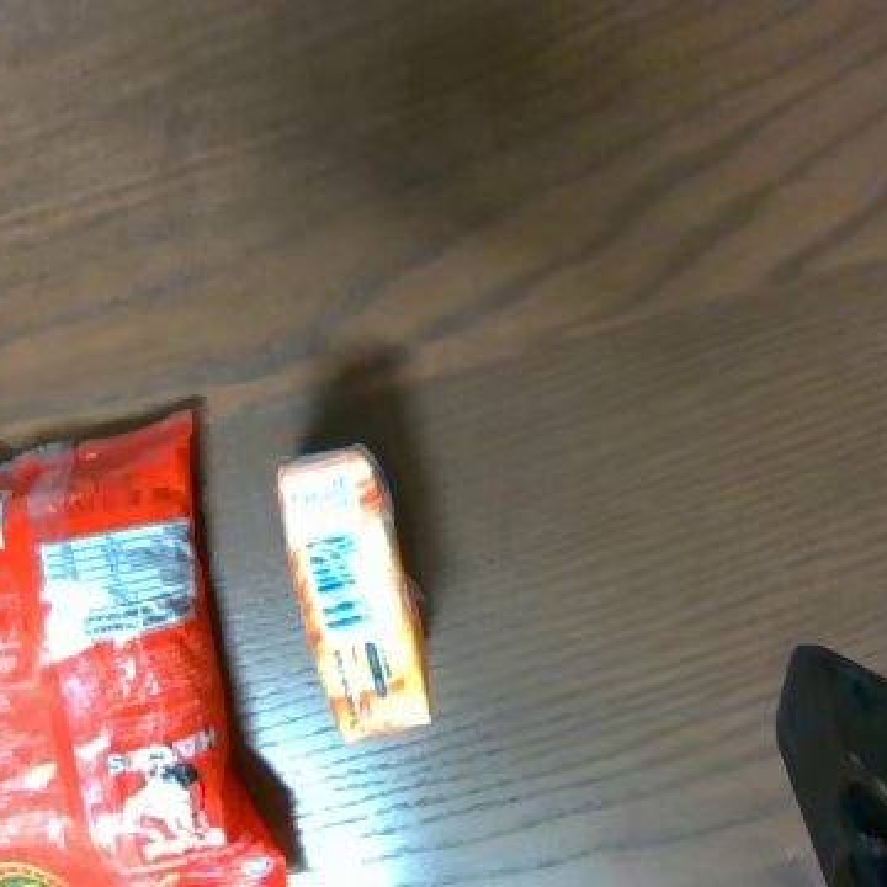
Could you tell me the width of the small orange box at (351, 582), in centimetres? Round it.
Edge to edge, the small orange box at (351, 582) spans 3 centimetres.
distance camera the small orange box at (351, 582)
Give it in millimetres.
Seen from the camera, the small orange box at (351, 582) lies at a depth of 208 millimetres.
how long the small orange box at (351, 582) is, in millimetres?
Judging from the image, the small orange box at (351, 582) is about 77 millimetres long.
